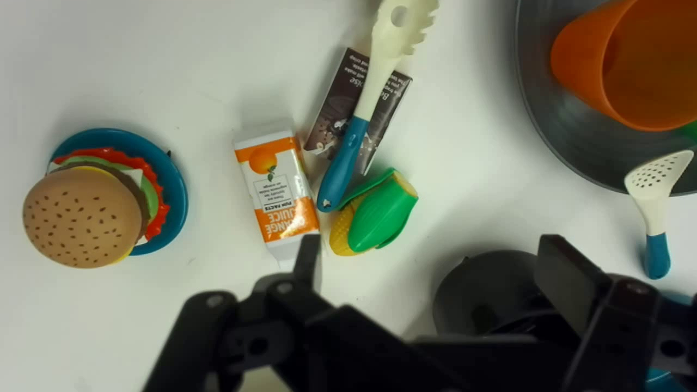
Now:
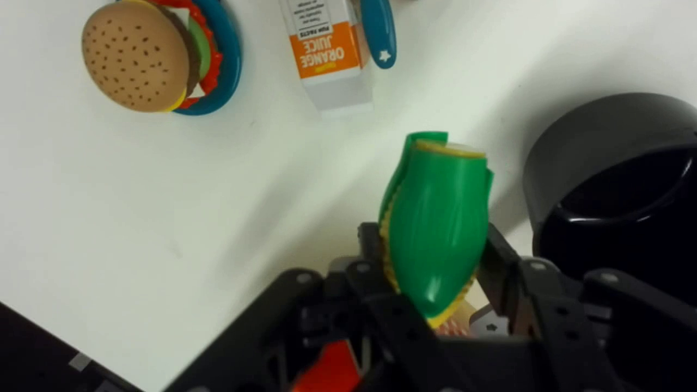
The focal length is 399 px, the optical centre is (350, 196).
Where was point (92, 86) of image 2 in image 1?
[4, 223]
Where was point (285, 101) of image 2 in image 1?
[227, 243]
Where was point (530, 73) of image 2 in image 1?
[436, 227]
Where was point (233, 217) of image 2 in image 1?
[158, 349]
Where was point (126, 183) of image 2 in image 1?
[29, 319]
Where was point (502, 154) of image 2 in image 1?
[415, 287]
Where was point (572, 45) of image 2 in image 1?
[466, 209]
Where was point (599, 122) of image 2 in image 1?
[491, 278]
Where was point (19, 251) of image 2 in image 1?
out of view
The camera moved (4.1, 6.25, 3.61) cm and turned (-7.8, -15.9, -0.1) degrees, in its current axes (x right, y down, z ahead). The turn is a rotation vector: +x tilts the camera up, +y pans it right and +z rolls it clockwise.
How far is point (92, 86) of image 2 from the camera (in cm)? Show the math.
Same point in image 1: (4, 223)
Lens distortion: small
Without the rotation = (4, 223) rotated by (7.8, 15.9, 0.1) degrees = (164, 168)
Shift in y = 168 − 86 = 82 px
Pixels from centre = 168 − 196 = -28 px
Depth = (focal length × move down − pixels from centre × move ahead) ÷ shift = (399 × 6.25 − (-28) × 3.61) ÷ 82 = (2493.75 − (-101.08)) ÷ 82 = 2594.83 ÷ 82 = 31.6 cm
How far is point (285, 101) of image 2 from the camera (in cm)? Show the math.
Same point in image 1: (227, 243)
Lens distortion: small
Without the rotation = (227, 243) rotated by (7.8, 15.9, 0.1) degrees = (342, 187)
Shift in y = 187 − 101 = 86 px
Pixels from centre = 187 − 196 = -9 px
Depth = (focal length × move down − pixels from centre × move ahead) ÷ shift = (399 × 6.25 − (-9) × 3.61) ÷ 86 = (2493.75 − (-32.49)) ÷ 86 = 2526.24 ÷ 86 = 29.4 cm
